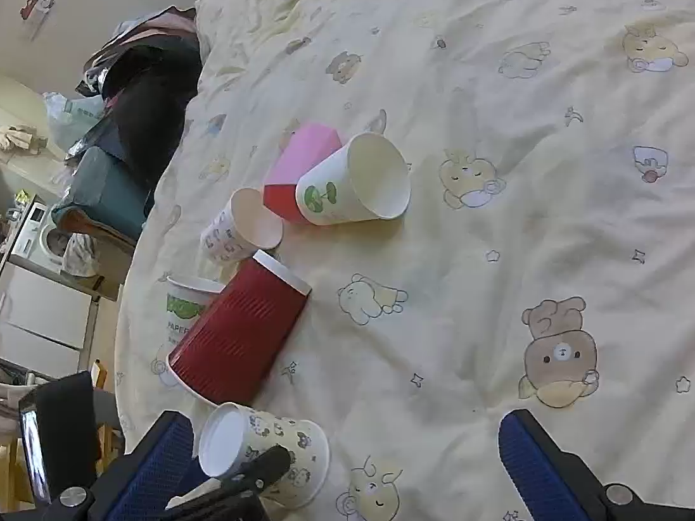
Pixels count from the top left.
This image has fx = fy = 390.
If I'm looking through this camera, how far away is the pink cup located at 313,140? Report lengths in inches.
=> 14.6
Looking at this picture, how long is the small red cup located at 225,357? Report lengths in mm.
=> 129
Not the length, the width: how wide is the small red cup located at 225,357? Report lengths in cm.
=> 7.2
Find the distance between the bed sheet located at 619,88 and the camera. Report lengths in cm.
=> 20.8
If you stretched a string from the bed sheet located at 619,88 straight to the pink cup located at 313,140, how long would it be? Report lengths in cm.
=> 29.2
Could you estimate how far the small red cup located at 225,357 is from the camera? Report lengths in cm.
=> 30.8
